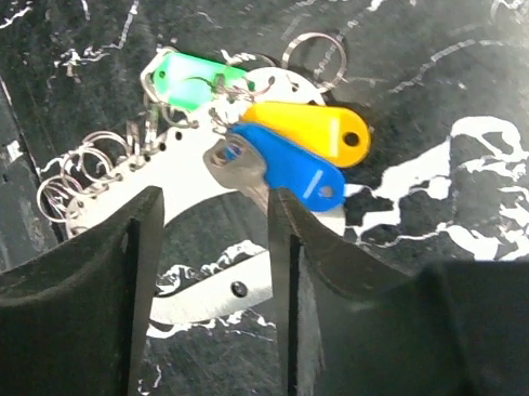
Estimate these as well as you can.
Operator: Along the image's horizontal, which way should someone push the green tag near (184,92) to move it toward the yellow tag near (323,128), left or right? Return JSON.
Robot: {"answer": "right"}
Operator: A scan reads the image's pixels row by row starting from the bottom. Which does it reach first, the plain silver key near (235,162) or the green tag near (184,92)? Return JSON.
Robot: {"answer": "the plain silver key"}
Operator: Starting a slow downward pan at the top of the picture, which would a viewer see before the other: the green tag near (184,92) or the plain silver key near (235,162)? Return JSON.
Robot: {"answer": "the green tag"}
Operator: On a slide of this picture viewed from its reverse side, which way from the plain silver key near (235,162) is the yellow tag near (323,128), left or right? Return JSON.
Robot: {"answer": "left"}
